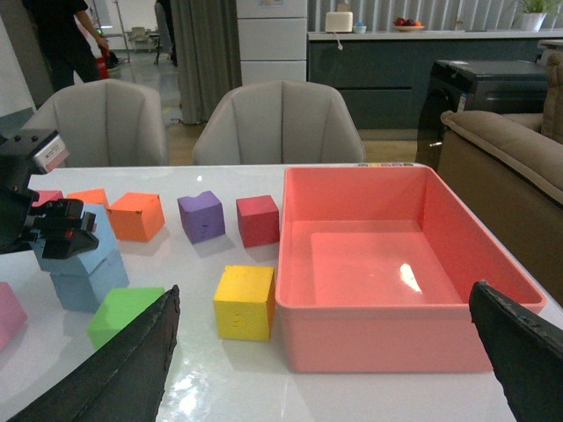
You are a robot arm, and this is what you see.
In terms of depth, which comes first from the camera: the pink bin at pixel (x=369, y=338) or pixel (x=481, y=246)? the pink bin at pixel (x=369, y=338)
Determine the distance from pixel (x=152, y=185) to the pink bin at pixel (x=369, y=338). 62.3 cm
the camera and pixel (x=31, y=338) more than 100 cm apart? (yes/no) no
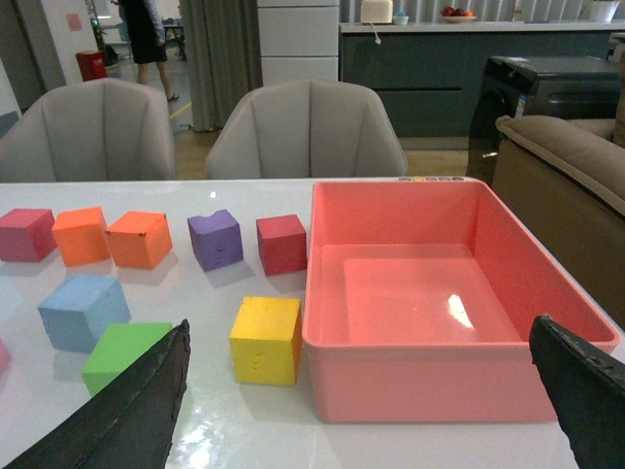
In terms of depth, which comes first from the camera: pixel (x=344, y=227) or the pink bin at pixel (x=449, y=377)? the pink bin at pixel (x=449, y=377)
Determine the distance from pixel (x=135, y=221) to the pink bin at pixel (x=449, y=377). 46.7 cm
the camera and pixel (x=181, y=464) more than 20 cm apart? (yes/no) yes
